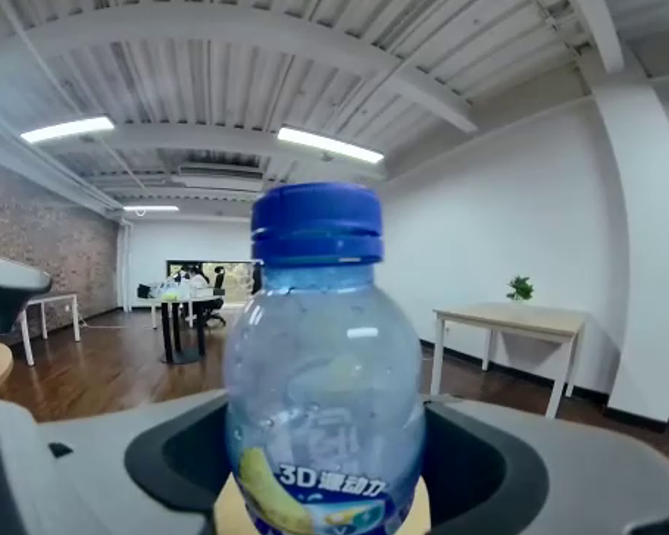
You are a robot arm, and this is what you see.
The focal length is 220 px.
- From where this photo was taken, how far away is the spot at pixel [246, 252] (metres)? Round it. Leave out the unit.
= 5.30
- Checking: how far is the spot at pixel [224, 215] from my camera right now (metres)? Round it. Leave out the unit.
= 4.79
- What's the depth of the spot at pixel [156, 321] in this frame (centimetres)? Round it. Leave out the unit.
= 346
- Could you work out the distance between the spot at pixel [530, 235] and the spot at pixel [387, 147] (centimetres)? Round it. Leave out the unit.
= 221
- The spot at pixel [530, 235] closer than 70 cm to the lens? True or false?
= False
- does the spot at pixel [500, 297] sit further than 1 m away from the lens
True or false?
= True
